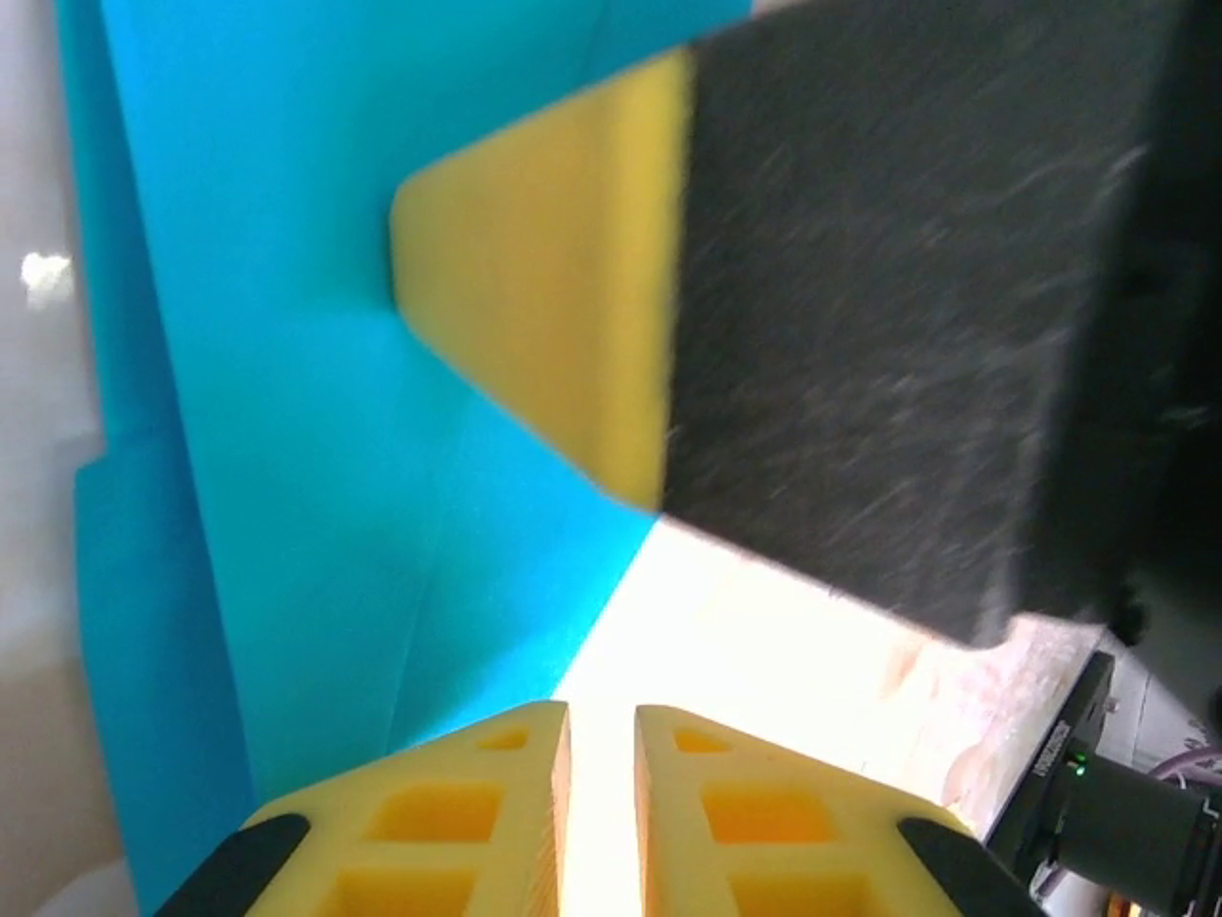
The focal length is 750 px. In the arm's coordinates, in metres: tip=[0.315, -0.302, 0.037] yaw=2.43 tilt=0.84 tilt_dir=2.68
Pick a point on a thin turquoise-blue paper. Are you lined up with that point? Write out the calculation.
Thin turquoise-blue paper: pixel (413, 572)
Going straight down, the gripper lands at: (496, 676)
Gap right in the picture ≈ -0.012 m
Gap up in the picture ≈ 0.020 m
Picture right, in the arm's axes = (cos(yaw), sin(yaw)) = (cos(2.43), sin(2.43)) = (-0.757, 0.653)
Picture up, in the arm's axes = (-sin(yaw), cos(yaw)) = (-0.653, -0.757)
Move = gap right × picture right + gap up × picture up = -0.012 × (-0.757, 0.653) + 0.020 × (-0.653, -0.757) = (-0.004, -0.023) m
Target = tip + move = (0.315, -0.302) + (-0.004, -0.023) = (0.311, -0.325) m
Distance to move = √((-0.004)² + (-0.023)²) = 0.023 m
Lined up (within 0.02 m)? 0.023 ≥ 0.02, so no
